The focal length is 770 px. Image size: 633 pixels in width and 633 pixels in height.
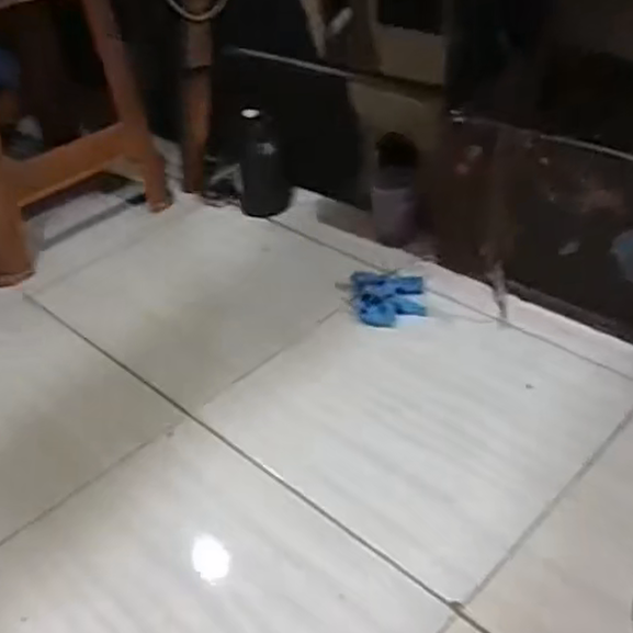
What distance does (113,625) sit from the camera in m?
0.72

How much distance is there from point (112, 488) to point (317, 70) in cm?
77.9

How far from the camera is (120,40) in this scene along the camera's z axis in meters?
1.26

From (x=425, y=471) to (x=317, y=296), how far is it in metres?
0.35

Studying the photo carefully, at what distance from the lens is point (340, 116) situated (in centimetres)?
128.4

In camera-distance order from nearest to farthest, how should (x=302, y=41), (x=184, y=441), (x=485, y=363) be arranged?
(x=184, y=441) → (x=485, y=363) → (x=302, y=41)

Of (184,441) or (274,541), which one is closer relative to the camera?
(274,541)

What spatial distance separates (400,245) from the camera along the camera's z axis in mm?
1264

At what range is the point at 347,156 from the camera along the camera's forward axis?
4.259 ft

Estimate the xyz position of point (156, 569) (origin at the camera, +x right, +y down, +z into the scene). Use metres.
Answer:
(-0.160, 0.252, 0.759)

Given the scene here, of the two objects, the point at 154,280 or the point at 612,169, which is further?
the point at 154,280

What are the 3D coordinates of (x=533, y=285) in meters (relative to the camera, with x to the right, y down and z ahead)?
(0.293, -0.042, 1.058)

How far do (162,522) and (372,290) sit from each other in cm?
46.6

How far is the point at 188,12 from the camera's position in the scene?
4.254ft

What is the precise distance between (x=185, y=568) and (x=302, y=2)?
90.6 centimetres

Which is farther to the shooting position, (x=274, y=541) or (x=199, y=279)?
(x=199, y=279)

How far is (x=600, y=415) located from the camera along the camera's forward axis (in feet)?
2.98

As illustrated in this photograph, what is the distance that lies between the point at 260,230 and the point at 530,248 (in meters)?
0.47

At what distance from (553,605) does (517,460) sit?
0.17m

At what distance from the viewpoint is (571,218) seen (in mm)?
1015

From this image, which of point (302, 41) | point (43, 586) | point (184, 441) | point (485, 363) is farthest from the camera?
point (302, 41)

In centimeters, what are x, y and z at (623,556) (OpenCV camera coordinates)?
(29.9, 23.4, 76.9)

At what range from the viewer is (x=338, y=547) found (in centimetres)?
76.8
